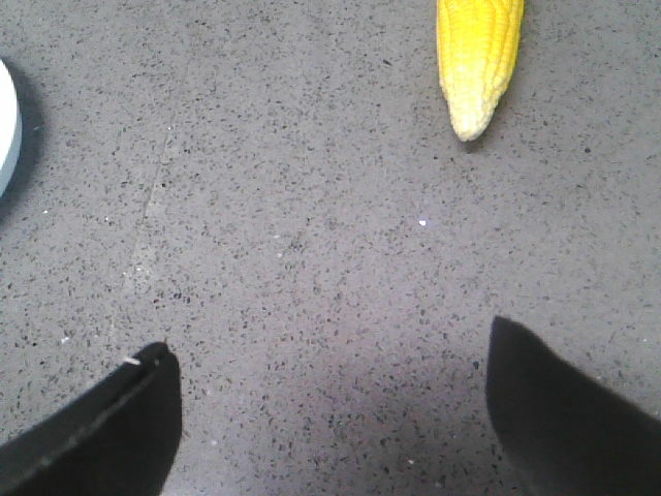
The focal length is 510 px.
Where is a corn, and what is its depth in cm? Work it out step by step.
Position in the image: (478, 31)
Edge pixels: (439, 70), (512, 70)
Apparent size = 512 − 439 = 73 px
Physical size ≈ 3.8 cm
Depth = focal length × physical size ÷ apparent size = 510 × 3.8 ÷ 73 = 26.5 cm
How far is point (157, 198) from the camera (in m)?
0.280
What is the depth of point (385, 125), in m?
0.298
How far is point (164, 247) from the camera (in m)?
0.268
